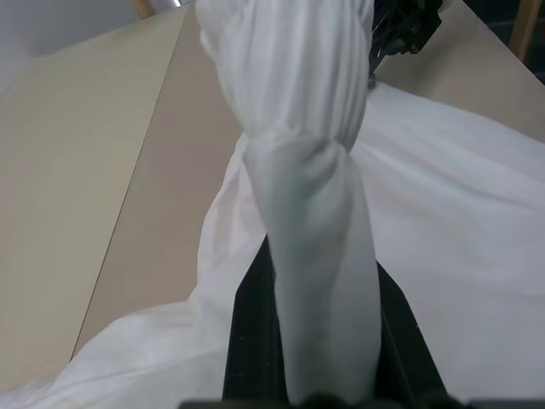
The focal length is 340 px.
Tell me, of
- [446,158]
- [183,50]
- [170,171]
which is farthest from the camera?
[183,50]

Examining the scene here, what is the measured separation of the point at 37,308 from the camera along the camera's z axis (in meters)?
0.28

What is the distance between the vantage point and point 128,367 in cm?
18.5

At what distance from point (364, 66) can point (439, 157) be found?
0.19 m

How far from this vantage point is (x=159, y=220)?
291 millimetres

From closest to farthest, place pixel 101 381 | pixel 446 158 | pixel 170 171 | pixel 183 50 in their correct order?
pixel 101 381
pixel 446 158
pixel 170 171
pixel 183 50

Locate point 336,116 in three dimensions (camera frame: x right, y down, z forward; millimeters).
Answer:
(13, -17, 63)

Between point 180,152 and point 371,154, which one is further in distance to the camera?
point 180,152

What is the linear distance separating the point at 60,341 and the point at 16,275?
0.11 meters

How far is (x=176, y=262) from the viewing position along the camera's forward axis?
0.845ft

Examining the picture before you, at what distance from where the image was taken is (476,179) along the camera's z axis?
0.21m

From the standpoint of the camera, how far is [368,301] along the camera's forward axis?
61mm

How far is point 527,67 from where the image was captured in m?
0.27

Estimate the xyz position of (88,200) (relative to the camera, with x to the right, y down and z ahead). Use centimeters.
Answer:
(-18.7, -0.6, 34.6)

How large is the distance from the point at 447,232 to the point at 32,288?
33.3cm

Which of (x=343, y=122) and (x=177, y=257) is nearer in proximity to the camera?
(x=343, y=122)

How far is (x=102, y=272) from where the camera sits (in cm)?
27.6

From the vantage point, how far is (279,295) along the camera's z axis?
61 mm

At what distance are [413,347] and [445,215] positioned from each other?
0.559 feet

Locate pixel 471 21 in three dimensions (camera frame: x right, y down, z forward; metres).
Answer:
(0.204, -0.186, 0.332)

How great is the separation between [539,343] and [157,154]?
0.34 meters

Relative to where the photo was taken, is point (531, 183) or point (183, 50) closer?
point (531, 183)
